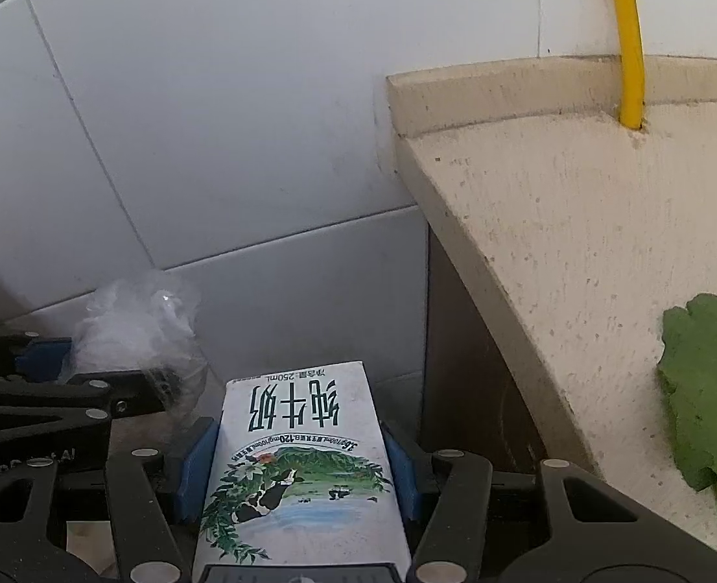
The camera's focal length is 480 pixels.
<question>does the spot at pixel x=469, y=303 sit further than 200 millimetres away from the lens
[a] Yes
[b] No</question>
<answer>a</answer>
<question>Where along the depth axis is the spot at pixel x=572, y=486, counting from the camera?
[a] 358 millimetres
[b] 756 millimetres
[c] 169 millimetres
[d] 80 millimetres</question>
<answer>d</answer>
<question>If you stretched a string from the spot at pixel x=435, y=16 straight to the spot at pixel x=469, y=303, how long would it be?
[a] 425 millimetres
[b] 209 millimetres</question>
<answer>b</answer>
<question>For this photo, is the spot at pixel x=359, y=246 or the spot at pixel x=435, y=16 closer to the camera?
[a] the spot at pixel x=359, y=246
[b] the spot at pixel x=435, y=16</question>
<answer>b</answer>
<question>Which one is closer up, the spot at pixel x=130, y=150 or the spot at pixel x=296, y=220?
[a] the spot at pixel x=296, y=220
[b] the spot at pixel x=130, y=150</question>
<answer>b</answer>
